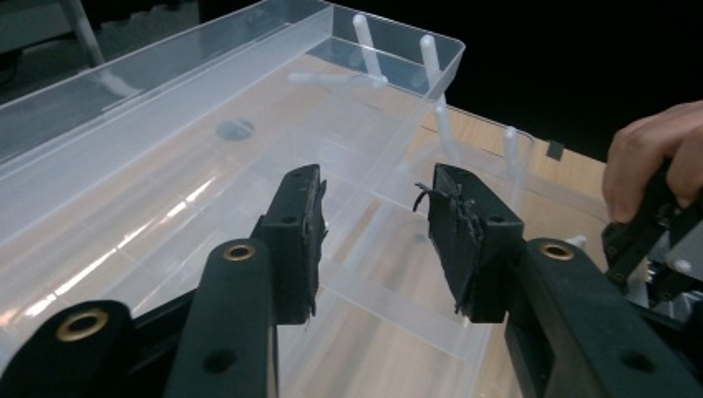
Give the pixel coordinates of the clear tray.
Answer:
[164, 191]

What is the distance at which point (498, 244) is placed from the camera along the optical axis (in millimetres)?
77

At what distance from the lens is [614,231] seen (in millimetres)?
242

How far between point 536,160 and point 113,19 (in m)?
2.363

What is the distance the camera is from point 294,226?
80 millimetres

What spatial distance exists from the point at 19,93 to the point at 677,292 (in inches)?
81.89

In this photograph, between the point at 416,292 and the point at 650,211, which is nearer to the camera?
the point at 650,211

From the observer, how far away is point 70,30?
1.428 m

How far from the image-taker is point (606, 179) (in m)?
0.243

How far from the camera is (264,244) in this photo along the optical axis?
0.077 m

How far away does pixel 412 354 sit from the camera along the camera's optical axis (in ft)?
0.983

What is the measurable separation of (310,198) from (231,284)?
0.035 metres

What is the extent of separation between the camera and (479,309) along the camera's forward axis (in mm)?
83

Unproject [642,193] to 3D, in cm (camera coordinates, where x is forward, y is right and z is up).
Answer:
(21.9, 17.9, 0.4)

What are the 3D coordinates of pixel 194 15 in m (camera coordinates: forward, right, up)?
(2.241, -0.983, 1.151)

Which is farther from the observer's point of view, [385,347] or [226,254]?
[385,347]

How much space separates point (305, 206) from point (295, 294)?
0.021 m

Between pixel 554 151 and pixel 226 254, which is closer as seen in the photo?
pixel 226 254
